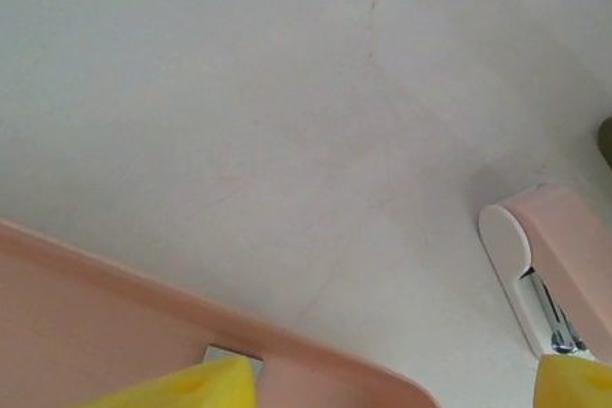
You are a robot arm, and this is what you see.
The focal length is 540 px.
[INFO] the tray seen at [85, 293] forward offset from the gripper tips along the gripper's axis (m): 0.06
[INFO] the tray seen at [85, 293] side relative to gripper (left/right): left
